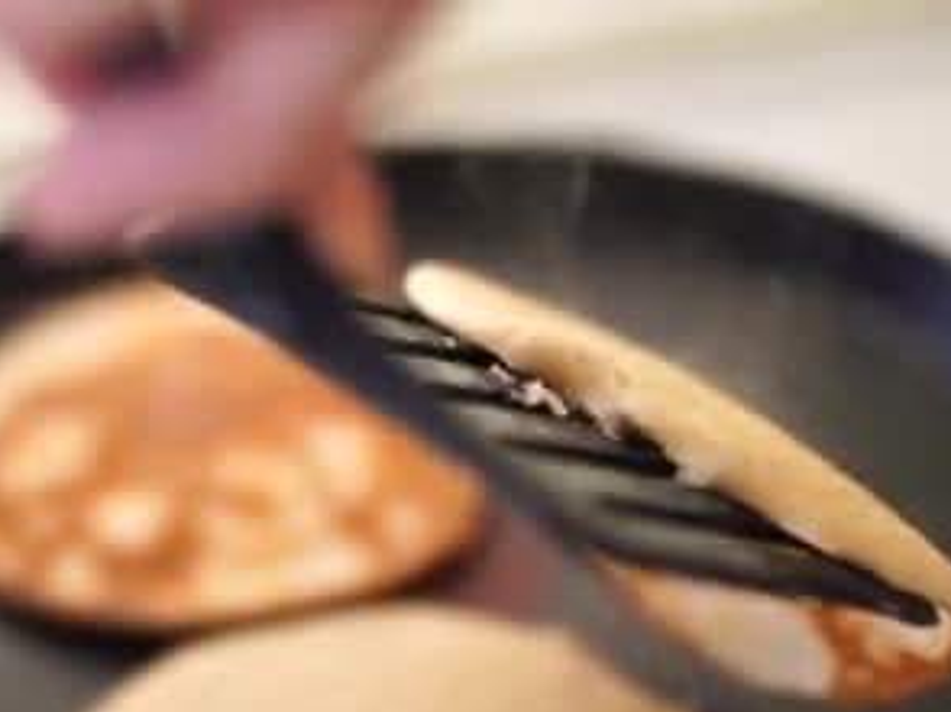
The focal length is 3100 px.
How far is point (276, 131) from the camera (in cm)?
45.4
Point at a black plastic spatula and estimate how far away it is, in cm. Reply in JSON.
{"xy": [512, 425], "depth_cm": 46.0}
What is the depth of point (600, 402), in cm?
44.4
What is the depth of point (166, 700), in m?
0.524
